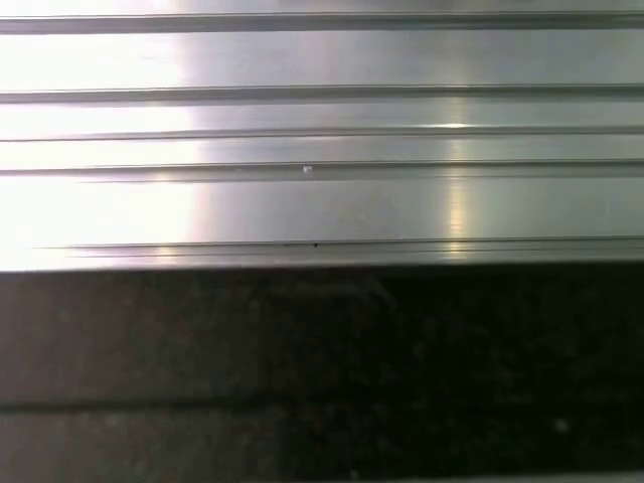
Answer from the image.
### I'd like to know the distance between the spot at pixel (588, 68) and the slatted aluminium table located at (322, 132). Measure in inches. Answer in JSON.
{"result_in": 5.7}

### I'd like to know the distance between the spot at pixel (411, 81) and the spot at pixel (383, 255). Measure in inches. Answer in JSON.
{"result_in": 3.6}

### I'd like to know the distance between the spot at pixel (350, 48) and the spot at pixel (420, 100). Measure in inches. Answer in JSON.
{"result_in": 1.8}

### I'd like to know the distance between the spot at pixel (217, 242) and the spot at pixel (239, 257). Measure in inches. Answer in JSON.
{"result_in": 0.5}

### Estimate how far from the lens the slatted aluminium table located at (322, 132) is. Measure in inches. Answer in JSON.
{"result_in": 8.1}

